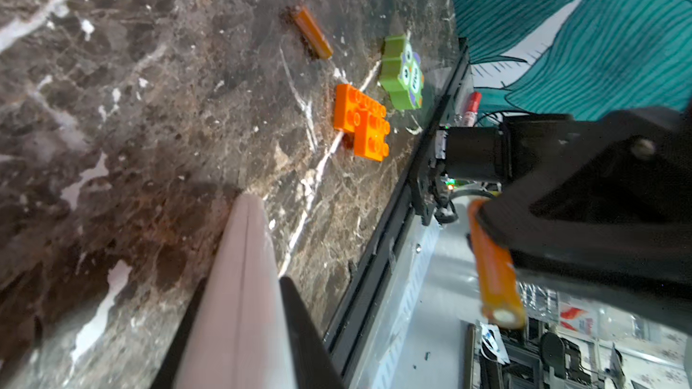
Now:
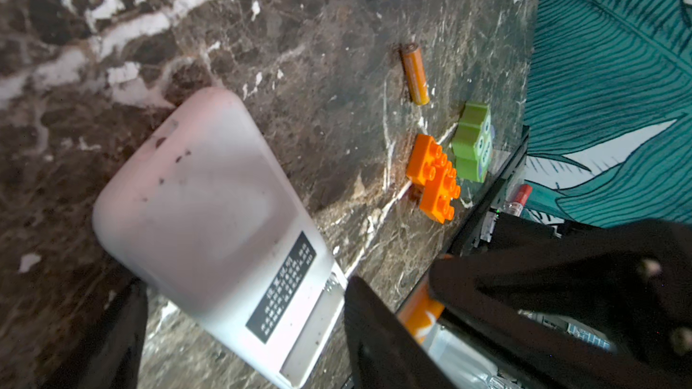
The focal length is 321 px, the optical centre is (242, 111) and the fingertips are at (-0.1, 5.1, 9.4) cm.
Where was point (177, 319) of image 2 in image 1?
[93, 356]
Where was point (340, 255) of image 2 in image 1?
[278, 226]
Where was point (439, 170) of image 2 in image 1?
[363, 113]
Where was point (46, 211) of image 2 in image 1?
out of view
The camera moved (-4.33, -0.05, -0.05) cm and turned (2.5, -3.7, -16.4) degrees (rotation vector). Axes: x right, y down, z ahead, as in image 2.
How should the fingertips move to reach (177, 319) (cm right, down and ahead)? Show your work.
Same point in image 1: (93, 356)
Lens distortion: small
With the camera's turn undone = (93, 356) rotated by (-2.5, 3.7, 16.4) degrees = (49, 320)
Shift in x = 49 - 177 = -128 px
Pixels from centre = 49 - 242 = -193 px
Depth = (focal length · move right - pixels from centre · move ahead) / shift = (321 · (-4.33) - (-193) · (-0.05)) / (-128) = (-1389.93 - 9.65) / (-128) = -1399.58 / (-128) = 10.9 cm
Right of the camera ≈ -2.2 cm
Down from the camera ≈ 6.6 cm
From the fingertips = (right, down, depth) - fingertips = (-2.2, 6.6, 10.9) - (-0.1, 5.1, 9.4) = (-2.1, 1.5, 1.5) cm
Is that point where the fingertips would close? no
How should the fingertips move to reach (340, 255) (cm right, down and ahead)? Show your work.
Same point in image 1: (278, 226)
Lens distortion: small
With the camera's turn undone = (278, 226) rotated by (-2.5, 3.7, 16.4) degrees = (263, 251)
Shift in x = 263 - 340 = -77 px
Pixels from centre = 263 - 242 = 21 px
Depth = (focal length · move right - pixels from centre · move ahead) / shift = (321 · (-4.33) - 21 · (-0.05)) / (-77) = (-1389.93 - (-1.05)) / (-77) = -1388.88 / (-77) = 18.0 cm
Right of the camera ≈ 5.5 cm
Down from the camera ≈ 7.6 cm
From the fingertips = (right, down, depth) - fingertips = (5.5, 7.6, 18.0) - (-0.1, 5.1, 9.4) = (5.6, 2.5, 8.6) cm
Is that point where the fingertips would close? no
